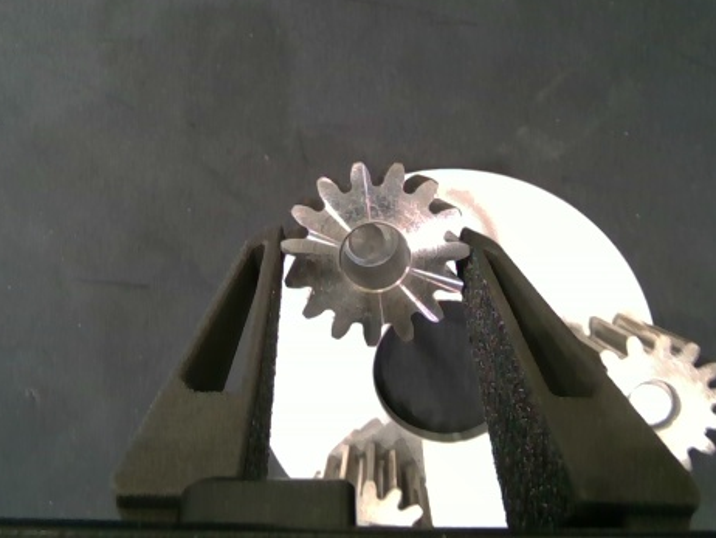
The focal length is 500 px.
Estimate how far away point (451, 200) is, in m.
0.16
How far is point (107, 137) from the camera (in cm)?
18.4
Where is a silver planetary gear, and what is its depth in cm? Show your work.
Pixel: (378, 248)
Edges: (358, 321), (395, 165)
Apparent size = sqrt((395 - 358)^2 + (321 - 165)^2) = 160 px
Real size: about 3.6 cm
Distance from the camera = focal length * real size / apparent size = 500 * 3.6 / 160 = 11.2 cm
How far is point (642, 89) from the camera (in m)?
0.17
